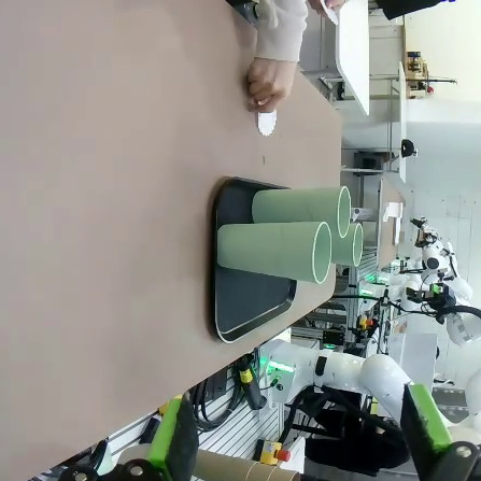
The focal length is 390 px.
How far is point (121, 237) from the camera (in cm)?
39.3
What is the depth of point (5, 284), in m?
0.261
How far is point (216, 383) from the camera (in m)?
0.851
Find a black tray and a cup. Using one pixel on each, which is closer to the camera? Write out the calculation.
Black tray: at (249, 300), depth ≈ 68.9 cm
Cup: at (286, 250), depth ≈ 51.5 cm
Comparison: 51.5 < 68.9
Closer to the camera: cup
